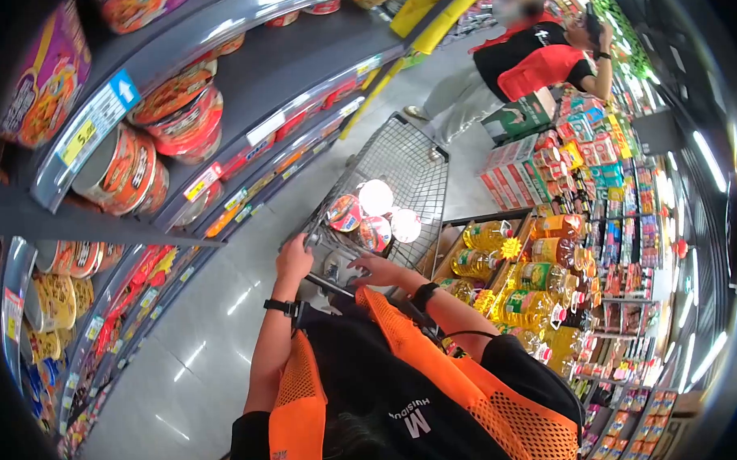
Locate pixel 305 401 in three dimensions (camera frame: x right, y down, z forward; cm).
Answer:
(-8.5, 23.3, 27.2)

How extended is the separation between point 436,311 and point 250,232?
109.5 centimetres

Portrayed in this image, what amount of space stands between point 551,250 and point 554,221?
185 millimetres

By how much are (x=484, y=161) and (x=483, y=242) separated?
109.2 cm

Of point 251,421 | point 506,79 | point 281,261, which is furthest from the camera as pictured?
point 506,79

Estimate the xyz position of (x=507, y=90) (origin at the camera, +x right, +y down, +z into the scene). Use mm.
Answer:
(760, -762, 1055)

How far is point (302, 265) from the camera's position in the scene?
547 mm

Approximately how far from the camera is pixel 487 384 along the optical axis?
0.760ft

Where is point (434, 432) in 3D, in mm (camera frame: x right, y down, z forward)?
(68, 209, 187)

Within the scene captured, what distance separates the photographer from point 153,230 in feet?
1.172

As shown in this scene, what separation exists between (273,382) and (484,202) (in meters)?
2.031

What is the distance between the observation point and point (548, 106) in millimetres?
1607

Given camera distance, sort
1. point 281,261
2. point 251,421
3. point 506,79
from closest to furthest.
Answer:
point 251,421 < point 281,261 < point 506,79

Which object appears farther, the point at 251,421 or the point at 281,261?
the point at 281,261

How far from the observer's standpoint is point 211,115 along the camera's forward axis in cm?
31.7

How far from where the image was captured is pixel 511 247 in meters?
1.062

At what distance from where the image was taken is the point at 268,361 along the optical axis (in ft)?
1.346

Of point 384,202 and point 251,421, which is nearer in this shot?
point 251,421

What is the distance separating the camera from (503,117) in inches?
77.12

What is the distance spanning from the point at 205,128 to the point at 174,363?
53.55 inches

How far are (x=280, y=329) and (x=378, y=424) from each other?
1.012 ft

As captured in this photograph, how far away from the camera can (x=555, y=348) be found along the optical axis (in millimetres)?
1028
